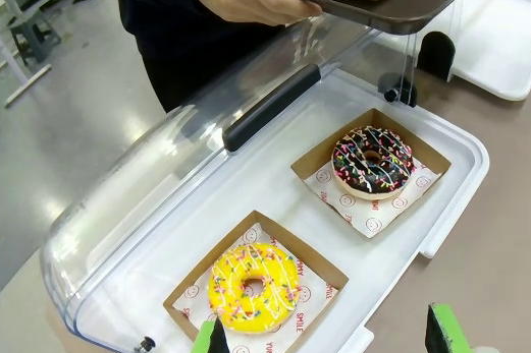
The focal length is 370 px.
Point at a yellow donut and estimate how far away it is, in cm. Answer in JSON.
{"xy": [244, 313], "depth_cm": 33.6}
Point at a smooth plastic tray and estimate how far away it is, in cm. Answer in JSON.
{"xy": [255, 179], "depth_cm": 45.6}
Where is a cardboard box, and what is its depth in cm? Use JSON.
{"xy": [301, 250], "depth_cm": 38.0}
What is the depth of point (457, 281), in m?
0.376
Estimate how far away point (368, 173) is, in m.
0.406
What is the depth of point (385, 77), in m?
0.454
